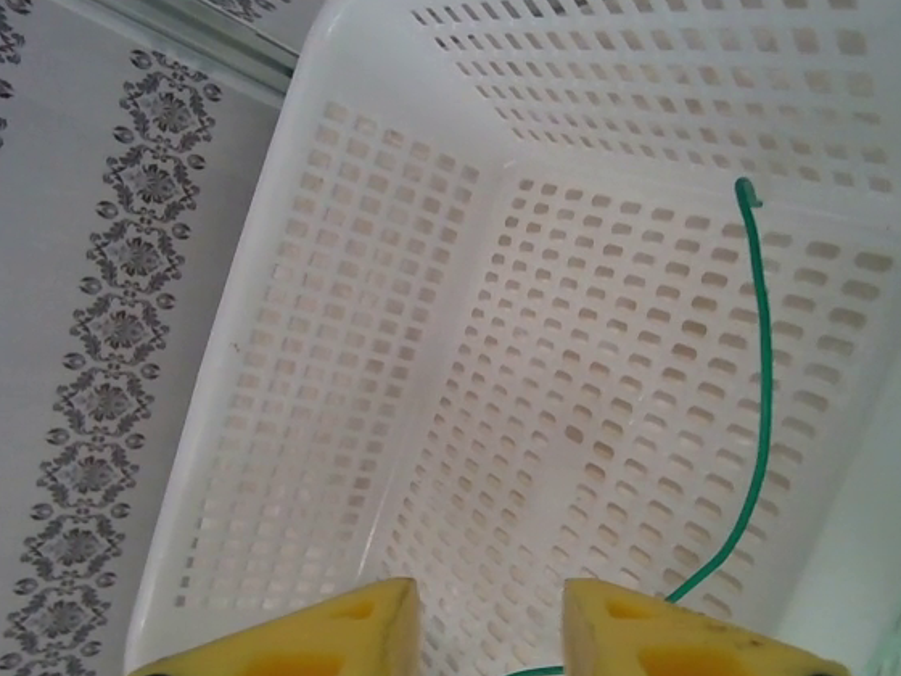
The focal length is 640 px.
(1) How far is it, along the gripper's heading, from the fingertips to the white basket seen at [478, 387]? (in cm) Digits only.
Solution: 20.3
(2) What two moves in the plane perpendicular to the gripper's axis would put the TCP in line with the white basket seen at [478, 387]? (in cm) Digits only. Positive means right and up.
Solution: (-0.4, -6.8)
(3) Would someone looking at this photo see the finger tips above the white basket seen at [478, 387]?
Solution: no
